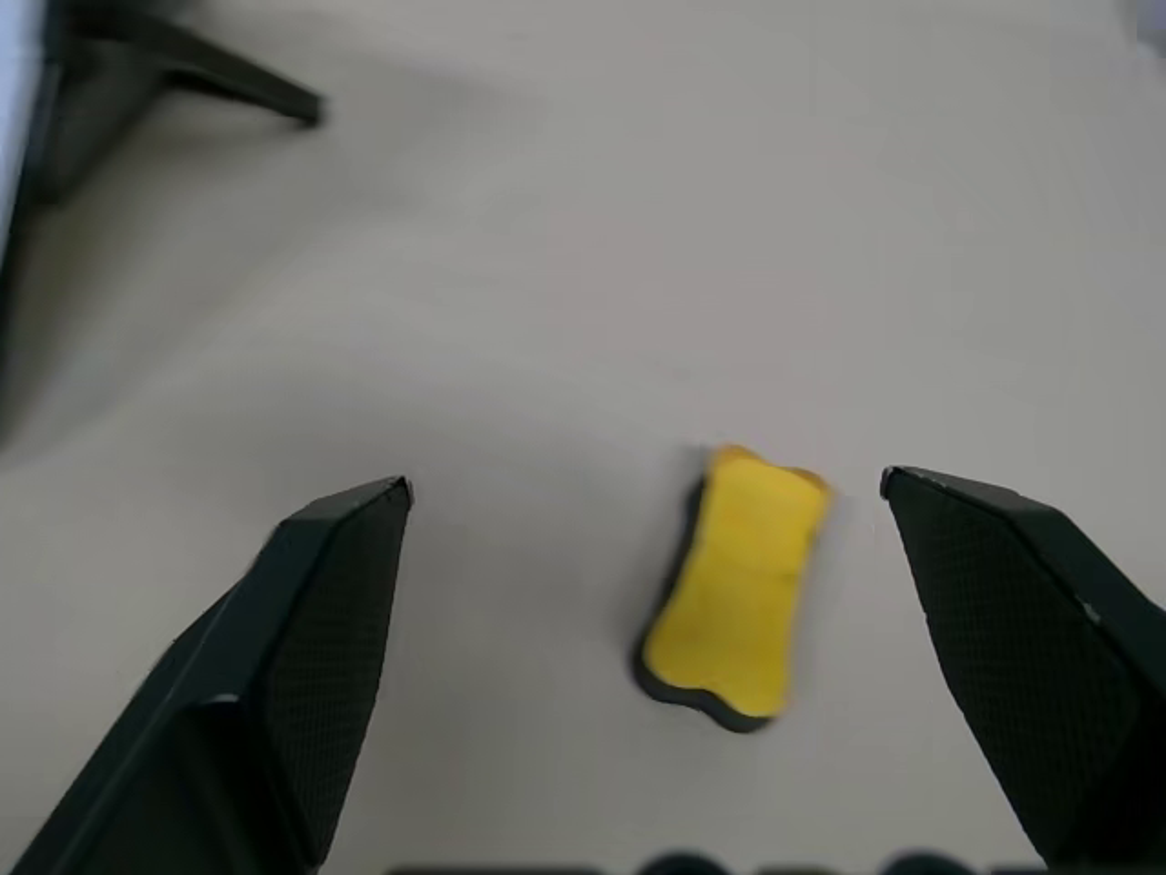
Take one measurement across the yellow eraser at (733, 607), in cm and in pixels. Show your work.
Real size ≈ 7.1 cm
Edges: (696, 710), (785, 467)
Size in the image = sqrt((785 - 696)^2 + (710 - 467)^2) = 259 px
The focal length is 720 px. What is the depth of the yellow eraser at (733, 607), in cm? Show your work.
Distance = focal length * real size / size in the image = 720 * 7.1 / 259 = 19.7 cm
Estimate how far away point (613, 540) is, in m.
0.203
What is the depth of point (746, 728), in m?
0.175
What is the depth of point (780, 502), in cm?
19.9
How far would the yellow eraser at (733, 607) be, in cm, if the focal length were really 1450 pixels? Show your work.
Distance = focal length * real size / size in the image = 1450 * 7.1 / 259 = 39.7 cm
